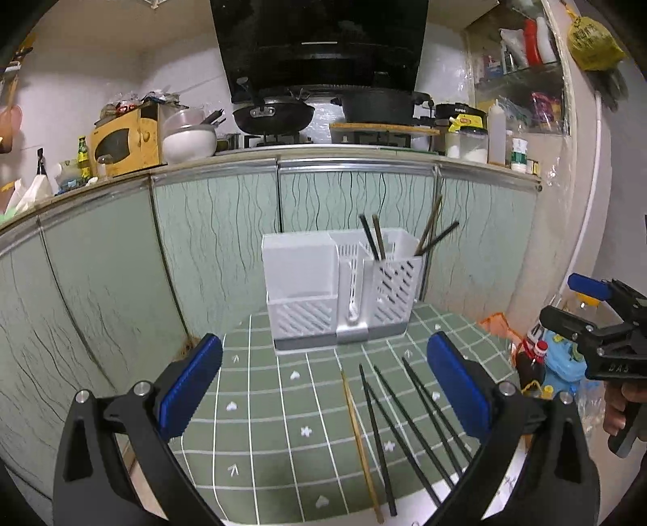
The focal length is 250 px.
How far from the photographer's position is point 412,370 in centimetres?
35.4

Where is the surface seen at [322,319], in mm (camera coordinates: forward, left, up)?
(376, 0, -78)

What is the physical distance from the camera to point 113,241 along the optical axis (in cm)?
51.0

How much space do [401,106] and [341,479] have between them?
1021 mm

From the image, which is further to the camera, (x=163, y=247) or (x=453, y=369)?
(x=163, y=247)

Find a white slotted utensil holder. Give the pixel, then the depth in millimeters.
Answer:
(340, 291), 368 millimeters

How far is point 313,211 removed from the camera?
690 millimetres

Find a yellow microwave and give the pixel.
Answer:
(125, 141)

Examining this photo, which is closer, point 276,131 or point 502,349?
point 502,349

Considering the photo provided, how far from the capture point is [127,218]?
56.7cm

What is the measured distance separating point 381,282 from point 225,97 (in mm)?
1260

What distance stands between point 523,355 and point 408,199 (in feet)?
1.976

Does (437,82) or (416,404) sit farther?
(437,82)

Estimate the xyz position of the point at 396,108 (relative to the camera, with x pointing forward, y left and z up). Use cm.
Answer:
(73.7, -26.3, 57.6)

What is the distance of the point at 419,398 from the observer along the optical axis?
306 millimetres

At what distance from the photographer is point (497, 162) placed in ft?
2.116

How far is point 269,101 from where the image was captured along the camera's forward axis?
696mm

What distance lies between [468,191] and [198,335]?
3.678 ft

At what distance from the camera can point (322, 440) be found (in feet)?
0.842

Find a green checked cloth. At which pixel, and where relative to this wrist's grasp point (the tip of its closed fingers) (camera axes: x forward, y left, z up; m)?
(262, 404), offset (0.174, 0.085, -0.157)
